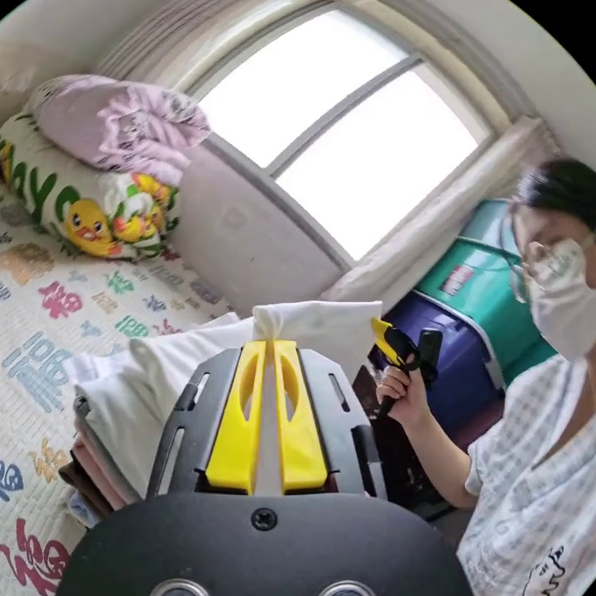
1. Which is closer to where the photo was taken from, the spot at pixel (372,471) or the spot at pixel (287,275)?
The spot at pixel (372,471)
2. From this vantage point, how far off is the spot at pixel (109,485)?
18.9 cm
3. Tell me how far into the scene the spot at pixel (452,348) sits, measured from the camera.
66.1 cm
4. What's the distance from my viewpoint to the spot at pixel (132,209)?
65.5 cm
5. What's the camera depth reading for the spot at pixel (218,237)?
117.2 cm
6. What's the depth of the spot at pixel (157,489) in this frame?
4.3 cm
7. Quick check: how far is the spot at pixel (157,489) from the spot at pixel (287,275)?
119.6 cm
